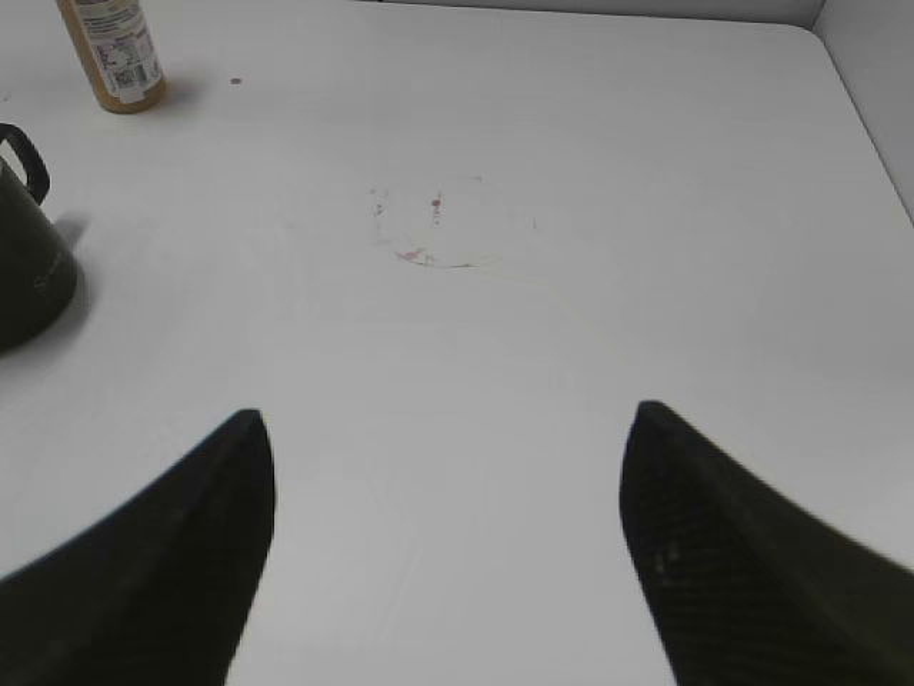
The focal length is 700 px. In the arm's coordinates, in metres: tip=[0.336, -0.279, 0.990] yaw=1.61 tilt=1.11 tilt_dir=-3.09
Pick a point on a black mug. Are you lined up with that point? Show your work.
Black mug: pixel (22, 257)
Spot straight below the gripper: below the image
Gap right in the image ≈ -0.218 m
Gap up in the image ≈ 0.199 m
Image right, in the arm's axes = (cos(yaw), sin(yaw)) = (cos(1.61), sin(1.61)) = (-0.039, 0.999)
Image up, in the arm's axes = (-sin(yaw), cos(yaw)) = (-0.999, -0.039)
Move = gap right × image right + gap up × image up = -0.218 × (-0.039, 0.999) + 0.199 × (-0.999, -0.039) = (-0.190, -0.226) m
Target = tip + move = (0.336, -0.279) + (-0.190, -0.226) = (0.146, -0.505) m
Length of the move = √((-0.190)² + (-0.226)²) = 0.295 m
Lined up (within 0.02 m)? 0.295 ≥ 0.02, so no
